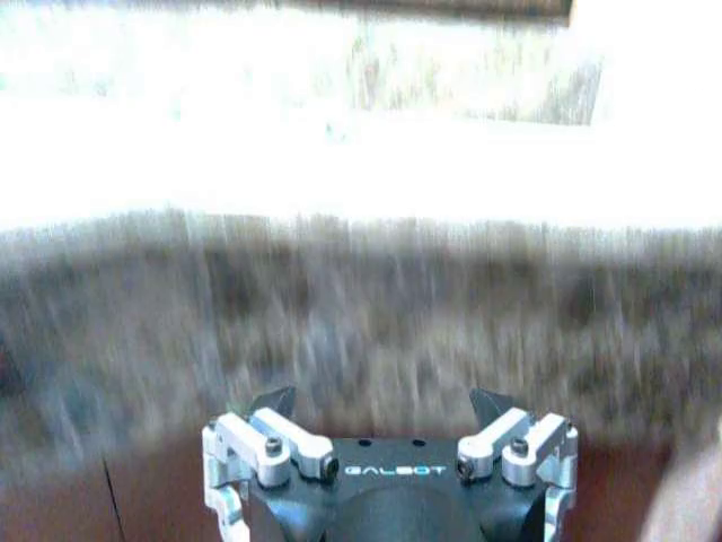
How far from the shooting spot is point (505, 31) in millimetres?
604

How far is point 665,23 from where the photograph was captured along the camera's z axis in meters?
0.465
